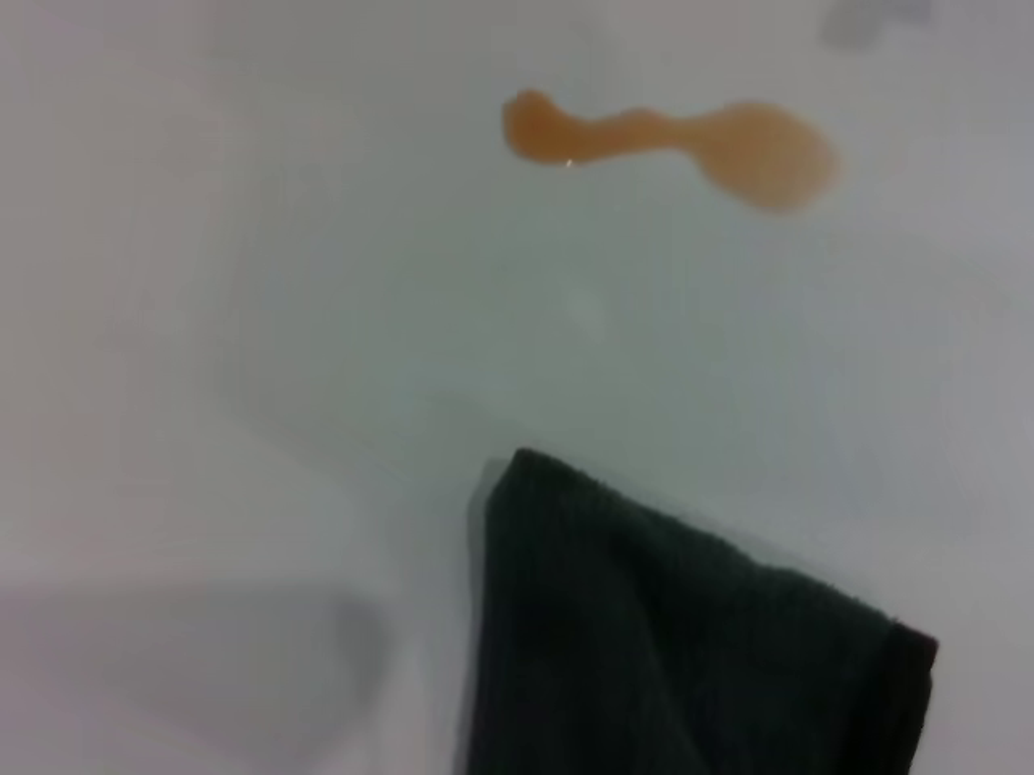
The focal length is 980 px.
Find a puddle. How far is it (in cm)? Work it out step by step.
Position in the image: (679, 144)
Edges: (504, 103), (837, 170)
Span in pixels = √((837 − 504)² + (170 − 103)²) = 340 px
Physical span ≈ 9.2 cm
Depth = focal length × physical span / span in pixels = 980 × 9.2 / 340 = 26.5 cm
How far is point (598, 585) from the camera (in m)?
0.202
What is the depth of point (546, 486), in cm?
21.1
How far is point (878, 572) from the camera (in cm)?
22.7
